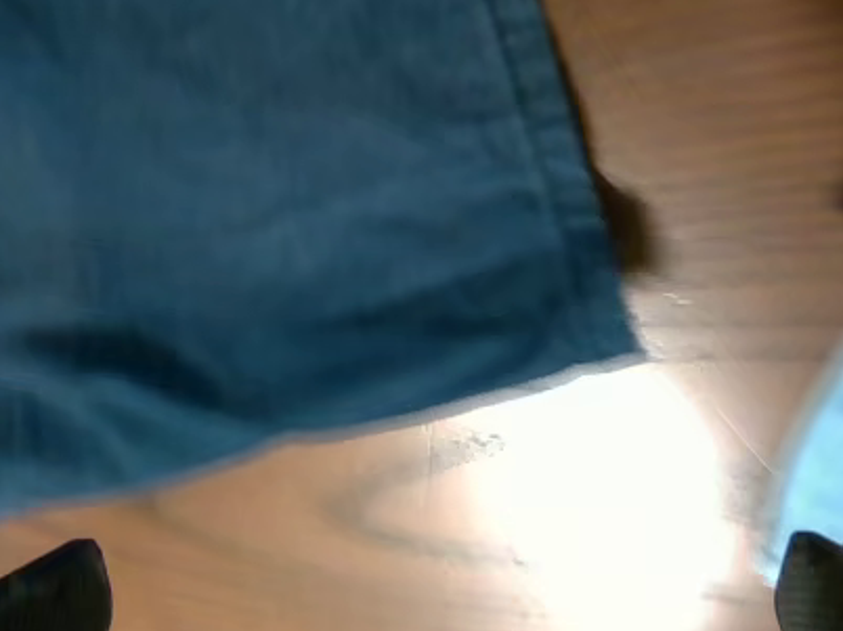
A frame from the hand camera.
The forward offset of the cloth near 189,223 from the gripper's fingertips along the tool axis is 0.144m.
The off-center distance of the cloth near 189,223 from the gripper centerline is 0.082m to the left.
